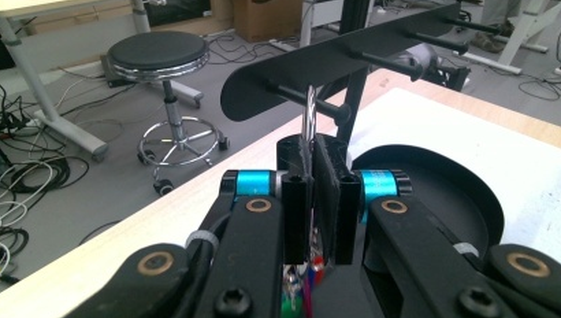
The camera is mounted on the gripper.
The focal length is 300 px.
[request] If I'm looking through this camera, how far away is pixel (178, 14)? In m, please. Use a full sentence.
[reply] The distance between the lens and pixel (178, 14) is 2.34 m.
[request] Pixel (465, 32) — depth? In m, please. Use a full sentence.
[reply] The picture puts pixel (465, 32) at a depth of 2.75 m.
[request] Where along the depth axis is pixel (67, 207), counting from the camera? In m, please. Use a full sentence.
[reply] The depth of pixel (67, 207) is 1.10 m.
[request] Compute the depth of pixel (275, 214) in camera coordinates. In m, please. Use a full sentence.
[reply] The camera sees pixel (275, 214) at a depth of 0.07 m.
